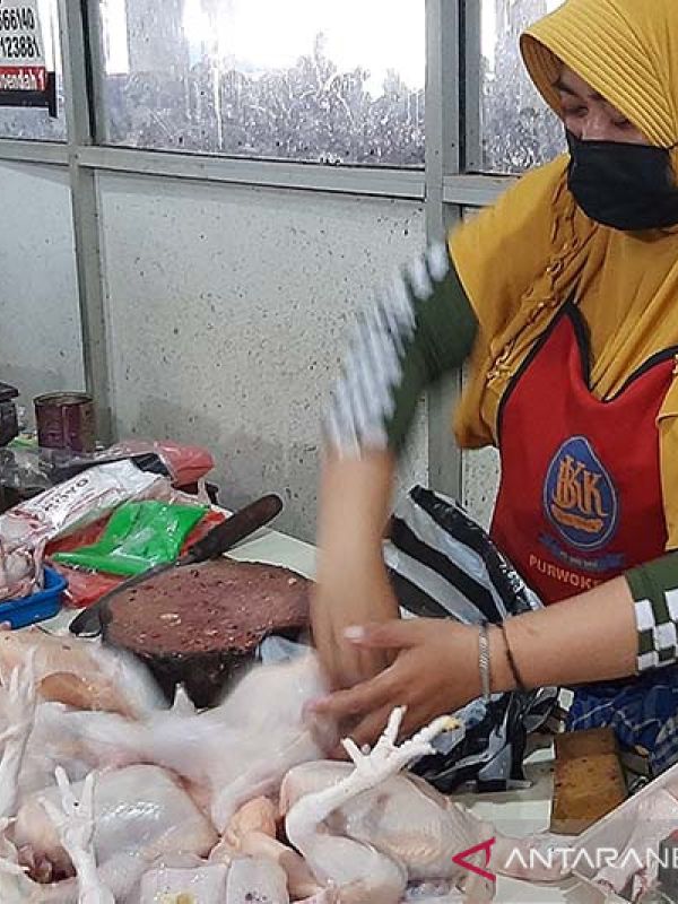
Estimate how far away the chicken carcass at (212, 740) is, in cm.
149.8
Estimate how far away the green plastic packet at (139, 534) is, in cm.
237.5
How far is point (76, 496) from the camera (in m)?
2.461
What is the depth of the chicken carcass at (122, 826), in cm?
139.5
